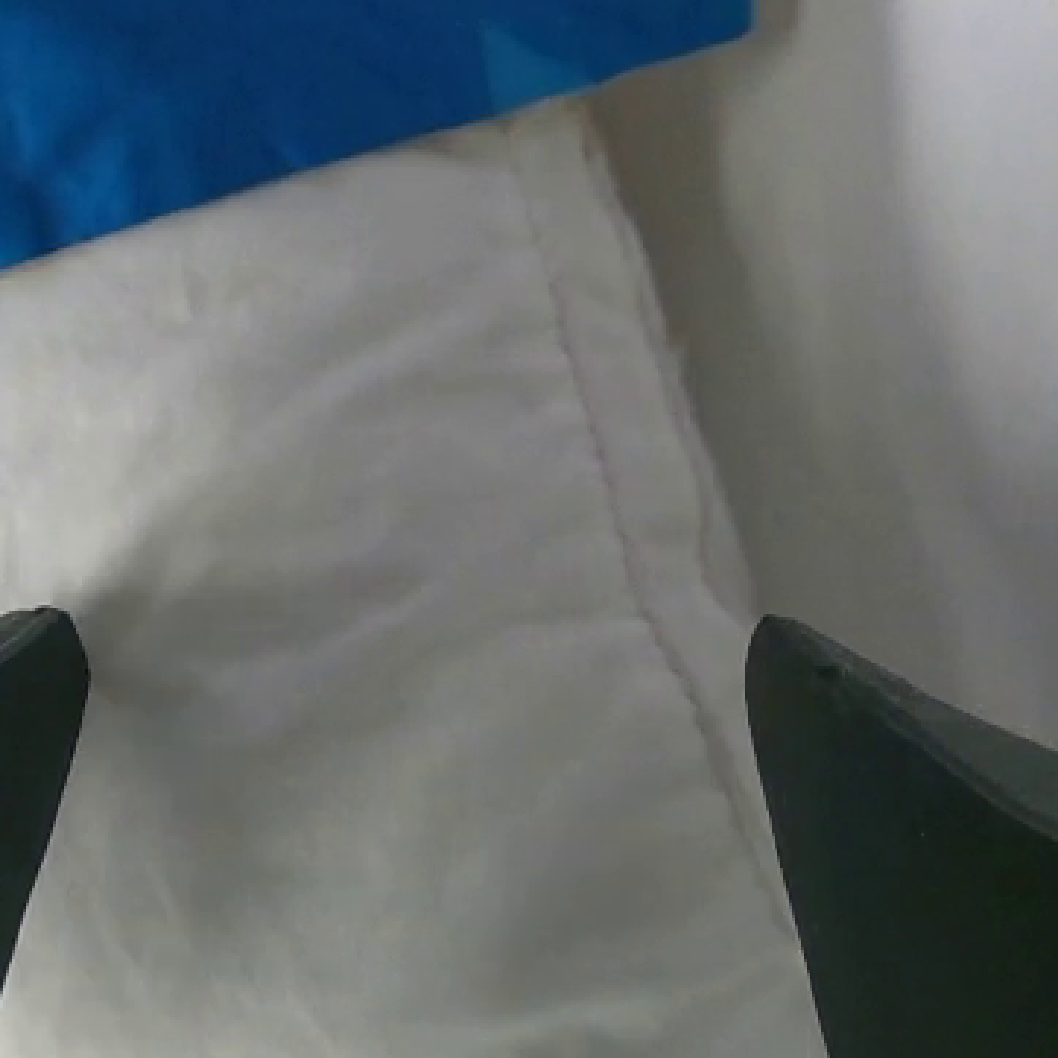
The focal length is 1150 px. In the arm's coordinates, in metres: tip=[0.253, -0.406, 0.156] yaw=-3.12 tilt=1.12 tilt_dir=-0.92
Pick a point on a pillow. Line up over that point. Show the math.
Pillow: at (410, 910)
Spot straight below the gripper: (592, 603)
Gap right in the picture ≈ 0.001 m
Gap up in the picture ≈ -0.037 m
Picture right, in the arm's axes = (cos(yaw), sin(yaw)) = (cos(-3.12), sin(-3.12)) = (-1.000, -0.022)
Picture up, in the arm's axes = (-sin(yaw), cos(yaw)) = (0.022, -1.000)
Move = gap right * picture right + gap up * picture up = 0.001 * (-1.000, -0.022) + (-0.037) * (0.022, -1.000) = (-0.002, 0.037) m
New position = tip + move = (0.253, -0.406) + (-0.002, 0.037) = (0.251, -0.369) m
Length of the move = sqrt((-0.002)^2 + 0.037^2) = 0.037 m
Already lined up (within 0.02 m)? 0.037 >= 0.02, so no
